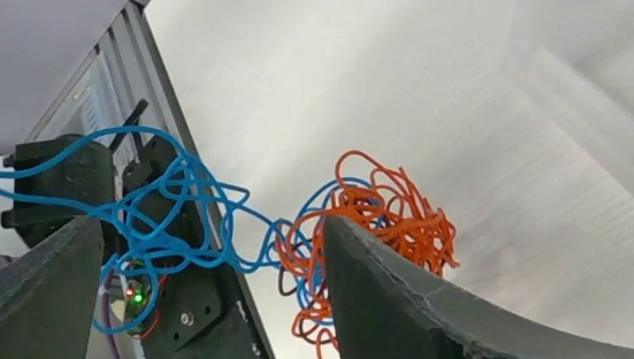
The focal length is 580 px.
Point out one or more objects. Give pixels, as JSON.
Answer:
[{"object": "blue strands", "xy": [172, 206]}]

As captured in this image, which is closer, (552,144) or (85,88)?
(552,144)

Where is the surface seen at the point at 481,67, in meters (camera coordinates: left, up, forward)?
(-0.096, 0.067, 0.366)

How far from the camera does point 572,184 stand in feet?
1.051

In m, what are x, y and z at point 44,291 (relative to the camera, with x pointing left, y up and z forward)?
(0.047, -0.019, 0.095)

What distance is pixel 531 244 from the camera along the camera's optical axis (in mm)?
325

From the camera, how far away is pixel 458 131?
1.196ft

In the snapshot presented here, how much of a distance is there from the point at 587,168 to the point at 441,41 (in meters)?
0.121

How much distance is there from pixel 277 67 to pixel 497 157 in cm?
19.9

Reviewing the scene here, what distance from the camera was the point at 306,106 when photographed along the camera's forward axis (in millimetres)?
444

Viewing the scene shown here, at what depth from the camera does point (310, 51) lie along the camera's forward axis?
1.493 feet

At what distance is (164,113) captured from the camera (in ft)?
1.809

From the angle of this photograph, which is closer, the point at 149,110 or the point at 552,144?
the point at 552,144

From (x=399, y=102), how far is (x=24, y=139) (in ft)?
1.871

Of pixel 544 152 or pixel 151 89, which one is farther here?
pixel 151 89

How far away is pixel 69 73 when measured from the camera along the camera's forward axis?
27.38 inches

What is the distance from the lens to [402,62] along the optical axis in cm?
40.1

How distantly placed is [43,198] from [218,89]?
0.640 feet
